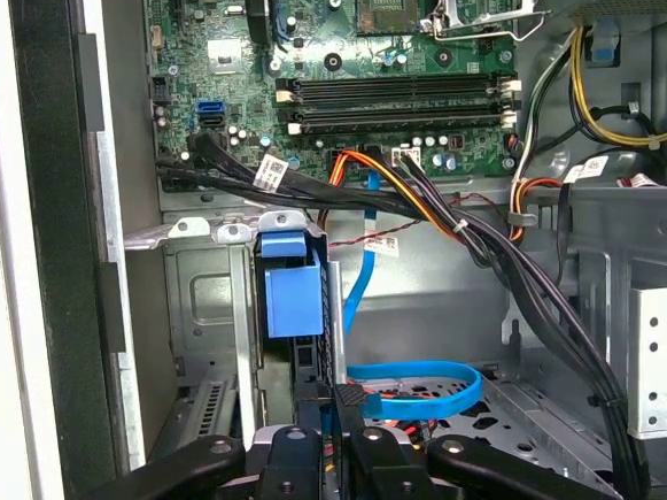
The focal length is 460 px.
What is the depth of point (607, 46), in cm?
32.1
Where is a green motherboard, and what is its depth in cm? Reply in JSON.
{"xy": [347, 8], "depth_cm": 30.1}
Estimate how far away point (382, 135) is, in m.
0.304
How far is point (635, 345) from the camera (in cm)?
17.8
